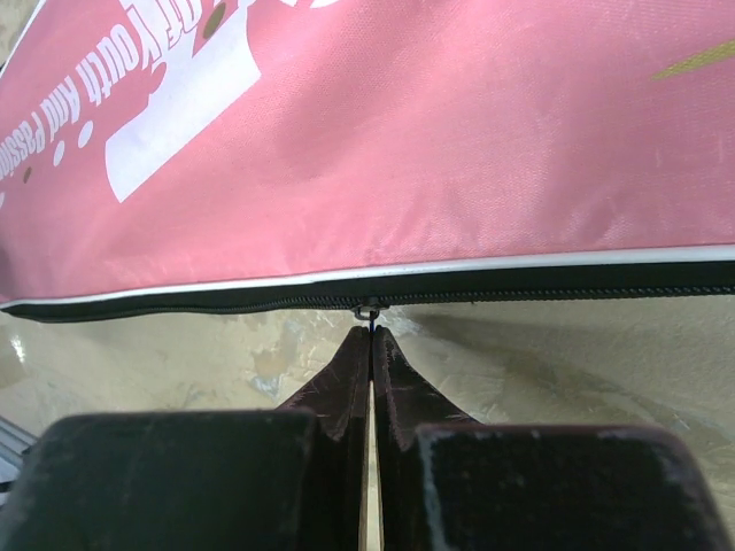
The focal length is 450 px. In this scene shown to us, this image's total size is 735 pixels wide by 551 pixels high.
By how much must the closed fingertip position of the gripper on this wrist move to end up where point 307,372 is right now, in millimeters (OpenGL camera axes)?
(-29, -22, -50)

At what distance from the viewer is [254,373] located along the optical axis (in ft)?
0.72

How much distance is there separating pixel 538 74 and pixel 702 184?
0.04 meters

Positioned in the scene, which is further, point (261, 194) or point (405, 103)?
point (261, 194)

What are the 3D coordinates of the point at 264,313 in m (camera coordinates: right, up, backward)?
(-0.050, -0.014, -0.202)

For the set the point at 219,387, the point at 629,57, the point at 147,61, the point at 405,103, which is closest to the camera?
the point at 629,57

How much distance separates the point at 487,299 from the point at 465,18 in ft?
0.23

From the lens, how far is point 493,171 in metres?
0.11

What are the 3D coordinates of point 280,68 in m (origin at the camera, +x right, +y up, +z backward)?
(-0.028, 0.061, -0.129)

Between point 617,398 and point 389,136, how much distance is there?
9.8cm

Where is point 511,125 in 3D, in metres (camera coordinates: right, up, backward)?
(0.032, 0.037, -0.107)

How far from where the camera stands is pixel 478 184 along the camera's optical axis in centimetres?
11.4

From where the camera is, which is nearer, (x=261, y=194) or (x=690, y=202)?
(x=690, y=202)

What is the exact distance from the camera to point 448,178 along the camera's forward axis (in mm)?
117

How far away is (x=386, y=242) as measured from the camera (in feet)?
0.42

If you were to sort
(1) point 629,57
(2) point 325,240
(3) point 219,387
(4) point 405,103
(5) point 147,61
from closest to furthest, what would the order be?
(1) point 629,57 → (4) point 405,103 → (2) point 325,240 → (5) point 147,61 → (3) point 219,387

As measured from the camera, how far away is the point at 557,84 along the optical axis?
101 millimetres

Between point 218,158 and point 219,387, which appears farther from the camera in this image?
point 219,387

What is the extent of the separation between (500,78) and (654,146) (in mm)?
37

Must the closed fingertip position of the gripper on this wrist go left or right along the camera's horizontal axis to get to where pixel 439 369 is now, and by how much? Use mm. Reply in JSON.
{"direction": "right", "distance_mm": 24}

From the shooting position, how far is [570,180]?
10.4 cm

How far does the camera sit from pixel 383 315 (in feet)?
0.55

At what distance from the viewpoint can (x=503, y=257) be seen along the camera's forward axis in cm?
11.4

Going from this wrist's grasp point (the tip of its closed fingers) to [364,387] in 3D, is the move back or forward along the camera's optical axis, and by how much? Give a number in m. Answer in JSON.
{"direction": "back", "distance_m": 0.056}

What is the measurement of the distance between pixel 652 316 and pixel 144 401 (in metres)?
0.30

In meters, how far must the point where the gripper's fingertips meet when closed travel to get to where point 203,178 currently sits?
0.08
